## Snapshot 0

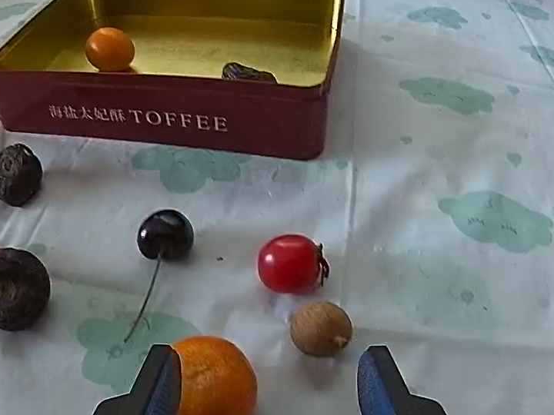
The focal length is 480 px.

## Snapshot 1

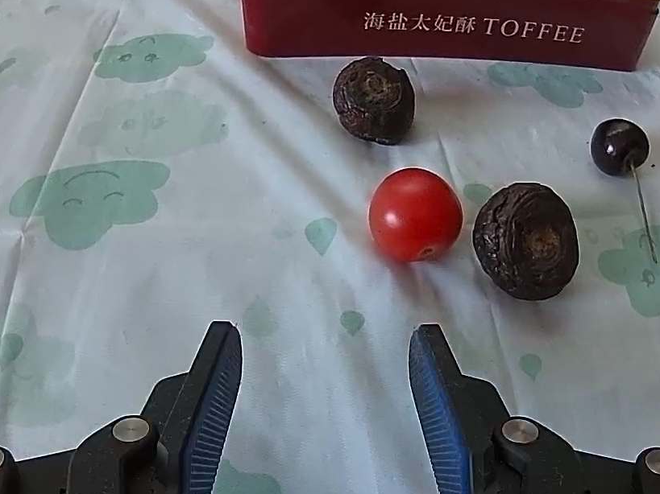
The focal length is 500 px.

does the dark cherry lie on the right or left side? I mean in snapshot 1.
Right.

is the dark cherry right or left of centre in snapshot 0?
Left.

